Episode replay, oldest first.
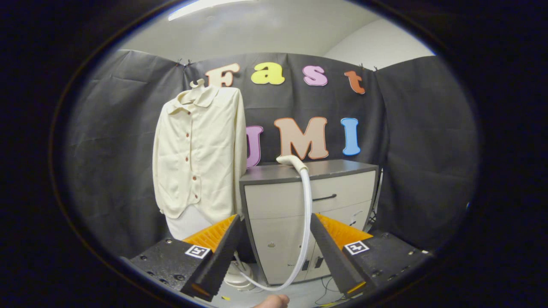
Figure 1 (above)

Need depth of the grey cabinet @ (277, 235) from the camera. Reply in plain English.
The grey cabinet @ (277, 235) sits 447 mm from the camera.
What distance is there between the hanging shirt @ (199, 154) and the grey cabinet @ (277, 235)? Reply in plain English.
The direct distance between the hanging shirt @ (199, 154) and the grey cabinet @ (277, 235) works out to 440 mm.
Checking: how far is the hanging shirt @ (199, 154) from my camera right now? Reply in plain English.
From the look of it, the hanging shirt @ (199, 154) is 441 mm from the camera.
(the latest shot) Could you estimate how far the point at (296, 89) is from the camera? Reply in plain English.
The point at (296, 89) lies at roughly 828 mm from the camera.
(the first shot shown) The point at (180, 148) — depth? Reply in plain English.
The depth of the point at (180, 148) is 439 mm.
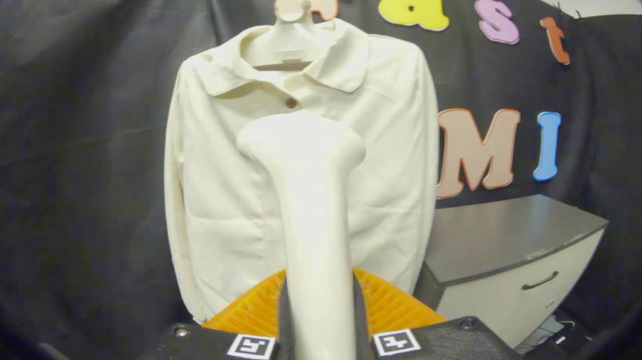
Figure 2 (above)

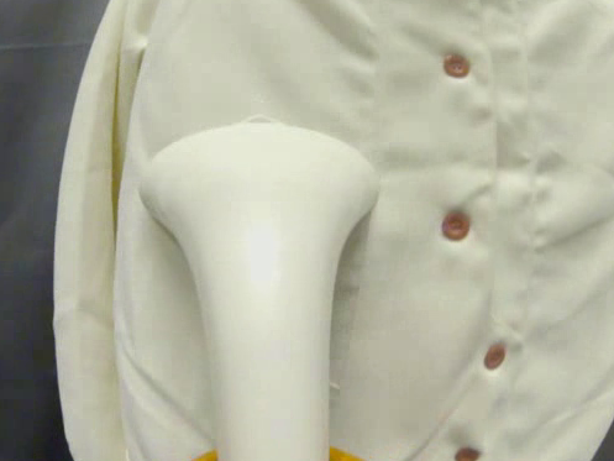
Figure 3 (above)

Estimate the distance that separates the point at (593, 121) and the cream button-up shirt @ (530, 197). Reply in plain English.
Measured point to point, the point at (593, 121) and the cream button-up shirt @ (530, 197) are 83 mm apart.
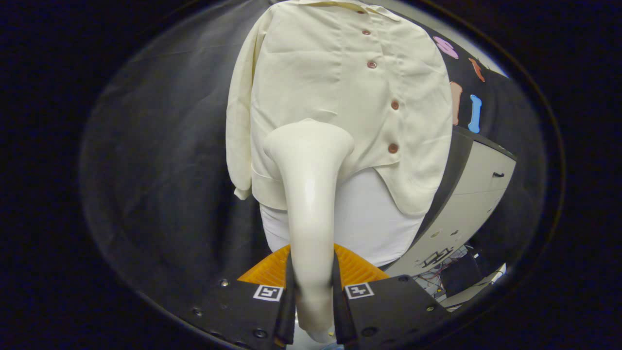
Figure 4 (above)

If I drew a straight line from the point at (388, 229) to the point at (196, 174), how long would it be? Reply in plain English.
The real-world distance between the point at (388, 229) and the point at (196, 174) is approximately 461 mm.
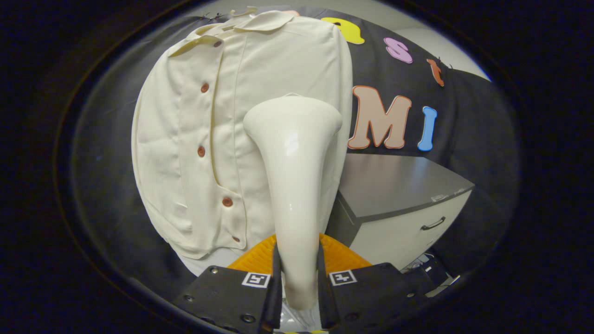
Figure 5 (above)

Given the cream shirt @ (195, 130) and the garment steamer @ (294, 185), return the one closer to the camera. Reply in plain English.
Measured from the camera, the closer of the cream shirt @ (195, 130) and the garment steamer @ (294, 185) is the garment steamer.
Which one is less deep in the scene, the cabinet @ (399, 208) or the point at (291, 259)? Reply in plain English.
Comparing the cabinet @ (399, 208) and the point at (291, 259), the smaller distance from the camera belongs to the point at (291, 259).
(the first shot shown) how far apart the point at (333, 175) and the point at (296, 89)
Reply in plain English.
The straight-line distance between the point at (333, 175) and the point at (296, 89) is 717 mm.
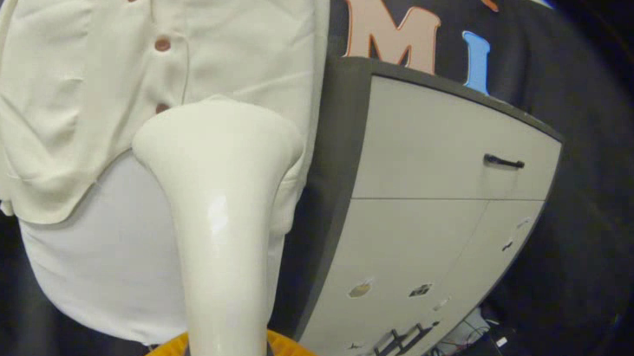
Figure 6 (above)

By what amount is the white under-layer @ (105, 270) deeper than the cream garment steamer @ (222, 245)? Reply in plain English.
Depth-wise, the white under-layer @ (105, 270) exceeds the cream garment steamer @ (222, 245) by 143 mm.
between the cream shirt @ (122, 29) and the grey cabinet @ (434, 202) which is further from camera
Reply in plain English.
For the cream shirt @ (122, 29) versus the grey cabinet @ (434, 202), the deeper object is the grey cabinet.
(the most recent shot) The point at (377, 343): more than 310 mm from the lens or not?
yep
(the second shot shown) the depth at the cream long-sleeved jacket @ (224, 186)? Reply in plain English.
The camera is separated from the cream long-sleeved jacket @ (224, 186) by 348 mm.
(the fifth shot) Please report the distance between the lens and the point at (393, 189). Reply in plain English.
The point at (393, 189) has a depth from the camera of 254 mm.
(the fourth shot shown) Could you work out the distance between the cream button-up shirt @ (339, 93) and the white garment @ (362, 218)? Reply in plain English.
The distance from the cream button-up shirt @ (339, 93) to the white garment @ (362, 218) is 250 mm.
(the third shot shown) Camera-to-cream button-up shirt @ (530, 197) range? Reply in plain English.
Measured from the camera, the cream button-up shirt @ (530, 197) is 204 mm away.
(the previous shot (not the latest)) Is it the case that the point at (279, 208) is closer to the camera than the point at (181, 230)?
yep
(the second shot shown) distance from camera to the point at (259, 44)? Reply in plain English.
The photo places the point at (259, 44) at a depth of 331 mm.
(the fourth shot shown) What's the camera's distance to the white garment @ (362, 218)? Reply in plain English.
The estimated depth of the white garment @ (362, 218) from the camera is 284 mm.
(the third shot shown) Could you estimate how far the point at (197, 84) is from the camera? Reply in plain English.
The distance between the lens and the point at (197, 84) is 203 mm.
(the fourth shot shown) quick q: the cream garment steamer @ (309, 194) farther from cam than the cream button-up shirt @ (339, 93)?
nope
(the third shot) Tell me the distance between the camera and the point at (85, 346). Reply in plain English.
The photo places the point at (85, 346) at a depth of 226 mm.
